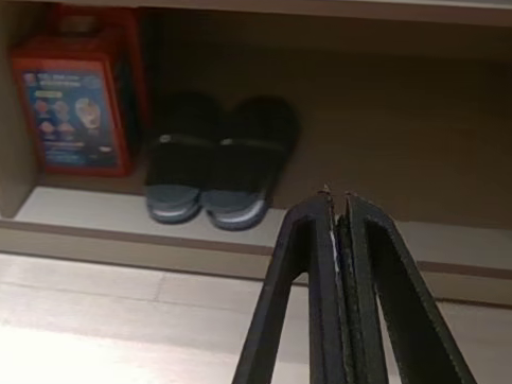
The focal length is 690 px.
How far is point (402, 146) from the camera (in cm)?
106.6
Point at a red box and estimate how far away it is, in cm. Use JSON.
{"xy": [73, 72], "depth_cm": 91.1}
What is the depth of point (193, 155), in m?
1.008
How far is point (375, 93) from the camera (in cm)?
116.5
